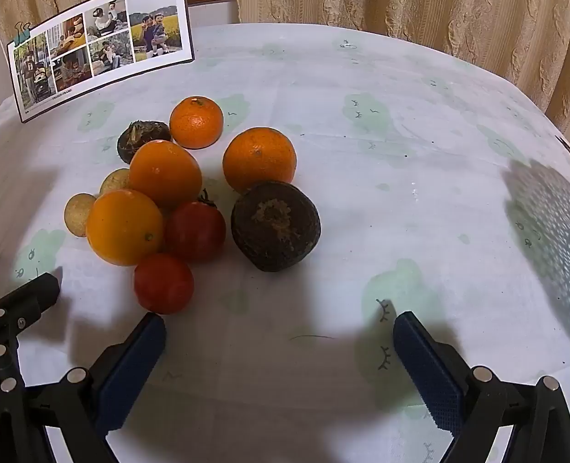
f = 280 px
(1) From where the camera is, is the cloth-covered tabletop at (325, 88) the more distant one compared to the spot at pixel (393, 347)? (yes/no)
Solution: yes
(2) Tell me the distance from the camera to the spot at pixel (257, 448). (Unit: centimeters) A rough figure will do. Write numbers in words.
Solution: eight centimetres
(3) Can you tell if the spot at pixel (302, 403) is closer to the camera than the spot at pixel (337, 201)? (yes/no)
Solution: yes
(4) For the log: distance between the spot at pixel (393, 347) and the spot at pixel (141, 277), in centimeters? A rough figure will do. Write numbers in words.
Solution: eleven centimetres
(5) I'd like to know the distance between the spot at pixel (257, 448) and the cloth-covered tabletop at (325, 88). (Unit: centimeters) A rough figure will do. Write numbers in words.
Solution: twenty-eight centimetres
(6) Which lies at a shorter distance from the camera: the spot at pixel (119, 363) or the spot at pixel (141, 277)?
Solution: the spot at pixel (119, 363)
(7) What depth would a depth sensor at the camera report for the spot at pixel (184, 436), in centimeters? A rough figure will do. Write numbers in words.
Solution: eight centimetres
